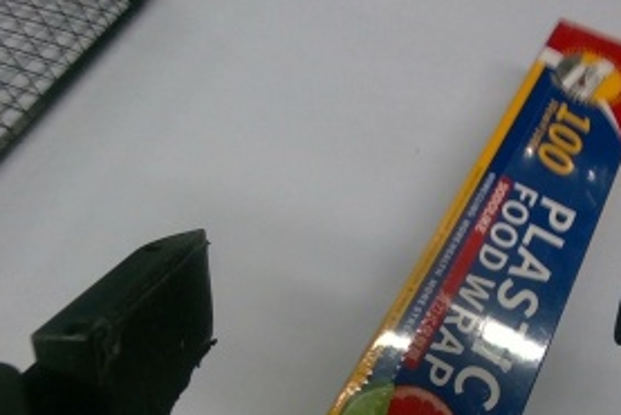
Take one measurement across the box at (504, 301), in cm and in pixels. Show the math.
Physical span ≈ 5.2 cm
Endpoints: (423, 254), (555, 331)
Apparent span = sqrt((555 - 423)^2 + (331 - 254)^2) = 153 px
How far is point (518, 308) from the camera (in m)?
0.168
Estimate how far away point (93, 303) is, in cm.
6.6
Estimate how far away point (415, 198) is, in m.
0.252
